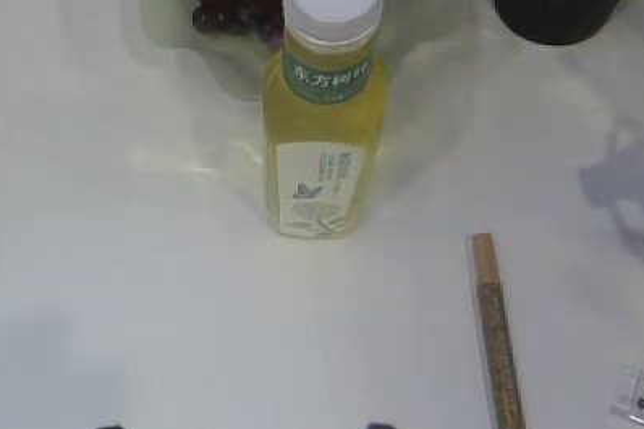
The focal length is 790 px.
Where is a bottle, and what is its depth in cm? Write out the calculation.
Location: (327, 86)
Opposite edges: (264, 91), (387, 91)
Apparent span = 387 − 264 = 123 px
True span ≈ 5.8 cm
Distance = focal length × true span ÷ apparent span = 790 × 5.8 ÷ 123 = 37.3 cm
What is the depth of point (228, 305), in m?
0.485
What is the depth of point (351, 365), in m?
0.468
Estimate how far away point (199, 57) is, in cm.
54.7
